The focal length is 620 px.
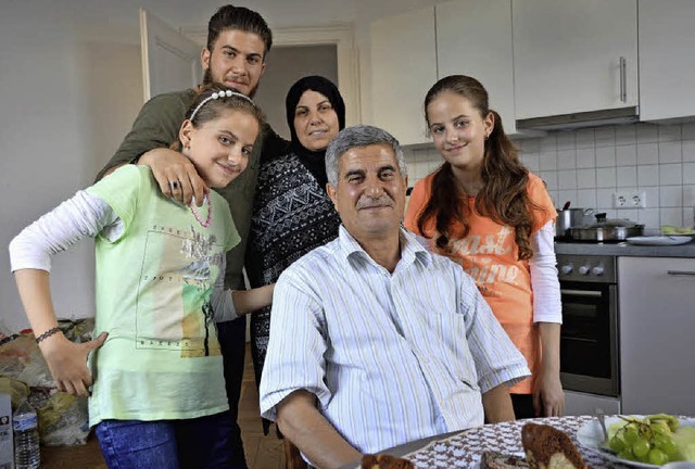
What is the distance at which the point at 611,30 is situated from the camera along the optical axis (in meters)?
2.95

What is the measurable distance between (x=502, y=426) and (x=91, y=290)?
345 cm

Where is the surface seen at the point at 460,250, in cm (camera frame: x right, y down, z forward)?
(31, 4, 169)

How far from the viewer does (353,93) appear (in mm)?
4262

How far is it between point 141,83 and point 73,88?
47 centimetres

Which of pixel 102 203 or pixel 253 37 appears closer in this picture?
pixel 102 203

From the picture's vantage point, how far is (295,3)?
4.35m

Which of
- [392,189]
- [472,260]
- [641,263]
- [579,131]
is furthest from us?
[579,131]

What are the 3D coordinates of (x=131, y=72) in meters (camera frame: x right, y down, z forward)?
(-1.43, -1.07, 4.12)

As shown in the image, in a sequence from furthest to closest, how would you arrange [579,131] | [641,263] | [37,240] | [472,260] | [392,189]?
1. [579,131]
2. [641,263]
3. [472,260]
4. [392,189]
5. [37,240]

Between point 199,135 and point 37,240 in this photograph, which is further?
point 199,135

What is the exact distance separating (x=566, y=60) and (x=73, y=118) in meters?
2.87

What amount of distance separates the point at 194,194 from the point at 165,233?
0.33 ft

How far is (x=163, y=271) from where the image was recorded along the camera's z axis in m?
1.27

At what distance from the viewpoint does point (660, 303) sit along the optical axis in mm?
2631

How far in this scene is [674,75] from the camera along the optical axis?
2.81m

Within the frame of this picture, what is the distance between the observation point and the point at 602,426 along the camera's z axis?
95 cm

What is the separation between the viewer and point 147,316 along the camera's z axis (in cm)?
124

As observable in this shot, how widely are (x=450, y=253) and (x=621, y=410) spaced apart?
1.56 metres

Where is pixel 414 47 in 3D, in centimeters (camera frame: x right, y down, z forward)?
(39, -109, 362)

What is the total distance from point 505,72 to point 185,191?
2466mm

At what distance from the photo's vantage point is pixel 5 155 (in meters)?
3.57

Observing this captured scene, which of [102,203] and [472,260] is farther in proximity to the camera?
[472,260]
